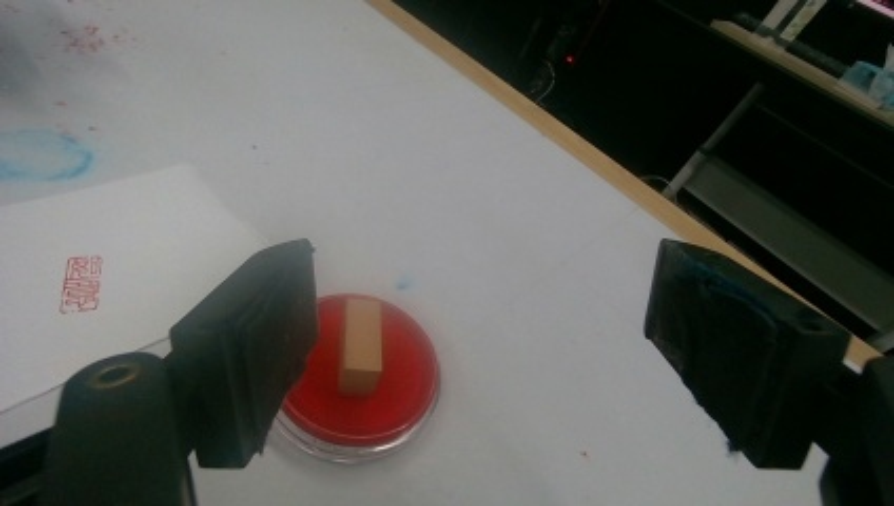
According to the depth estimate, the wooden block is 19.0 centimetres from the camera.
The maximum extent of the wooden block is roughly 4.0 centimetres.
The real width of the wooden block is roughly 1.5 centimetres.
